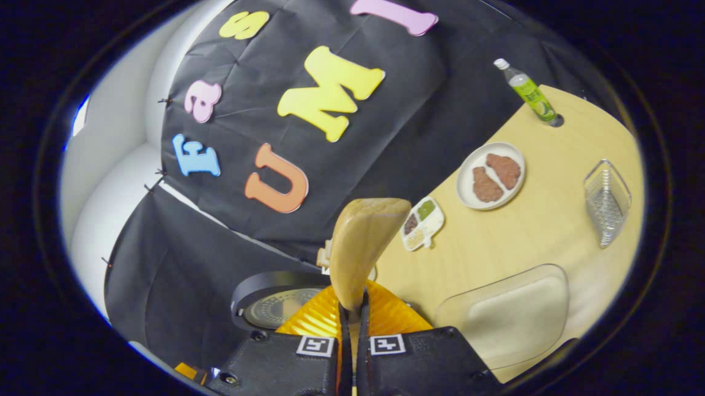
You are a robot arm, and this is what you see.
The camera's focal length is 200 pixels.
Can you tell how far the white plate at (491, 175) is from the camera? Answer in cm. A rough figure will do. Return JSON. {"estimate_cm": 41}
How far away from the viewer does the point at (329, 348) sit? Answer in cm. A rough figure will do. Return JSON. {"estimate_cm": 5}
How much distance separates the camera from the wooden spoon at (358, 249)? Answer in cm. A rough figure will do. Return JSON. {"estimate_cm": 9}
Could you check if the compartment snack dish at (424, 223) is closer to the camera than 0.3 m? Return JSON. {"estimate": false}
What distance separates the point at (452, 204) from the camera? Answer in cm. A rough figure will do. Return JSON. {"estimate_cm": 51}
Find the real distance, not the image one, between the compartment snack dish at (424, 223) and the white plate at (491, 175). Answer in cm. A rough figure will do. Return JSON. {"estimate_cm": 26}
